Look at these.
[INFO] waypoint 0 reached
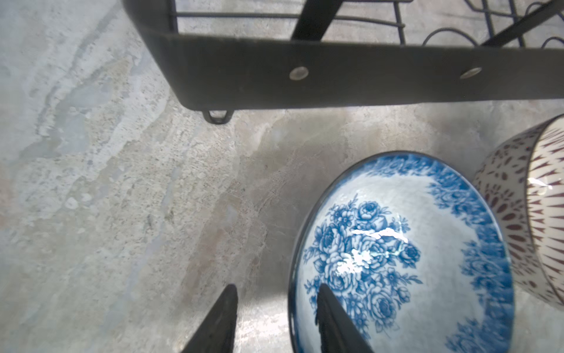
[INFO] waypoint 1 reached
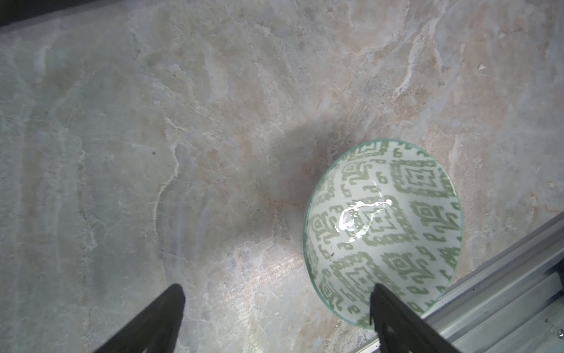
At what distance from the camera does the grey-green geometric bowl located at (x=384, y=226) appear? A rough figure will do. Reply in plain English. Measured from the camera, the grey-green geometric bowl located at (x=384, y=226) is 7 inches away.
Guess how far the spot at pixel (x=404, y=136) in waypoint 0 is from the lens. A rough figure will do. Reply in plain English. The distance between the lens and the spot at pixel (x=404, y=136) in waypoint 0 is 6 inches.
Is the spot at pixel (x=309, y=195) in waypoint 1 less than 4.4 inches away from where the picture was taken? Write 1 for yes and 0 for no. 0
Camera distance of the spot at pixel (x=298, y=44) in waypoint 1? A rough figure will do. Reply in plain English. The spot at pixel (x=298, y=44) in waypoint 1 is at a depth of 7 inches.
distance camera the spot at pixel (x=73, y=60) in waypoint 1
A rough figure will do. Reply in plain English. The depth of the spot at pixel (x=73, y=60) in waypoint 1 is 6 inches.
